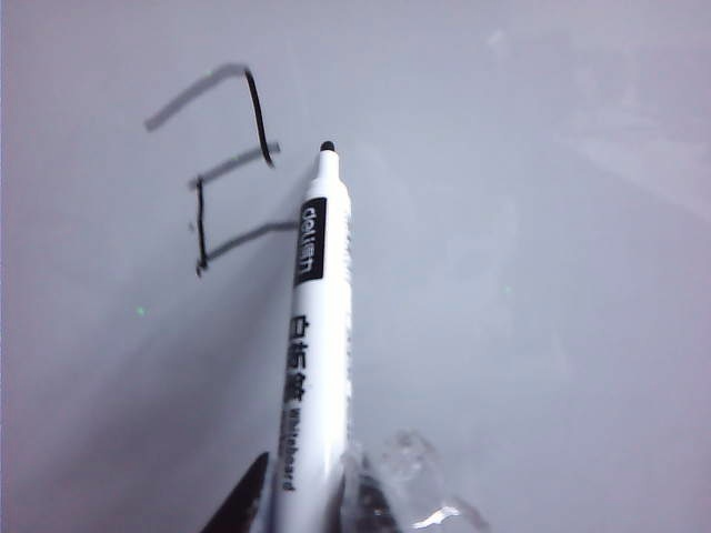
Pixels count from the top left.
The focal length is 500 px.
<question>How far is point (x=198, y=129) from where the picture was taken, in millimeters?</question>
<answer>roughly 180 millimeters</answer>
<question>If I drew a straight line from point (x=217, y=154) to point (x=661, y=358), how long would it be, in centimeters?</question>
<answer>roughly 17.9 centimeters</answer>
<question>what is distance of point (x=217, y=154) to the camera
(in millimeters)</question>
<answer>roughly 183 millimeters</answer>
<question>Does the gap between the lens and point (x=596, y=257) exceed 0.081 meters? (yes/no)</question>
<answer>yes</answer>
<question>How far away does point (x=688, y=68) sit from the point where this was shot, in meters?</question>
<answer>roughly 0.151 meters</answer>
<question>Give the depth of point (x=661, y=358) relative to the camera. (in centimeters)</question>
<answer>roughly 18.7 centimeters</answer>
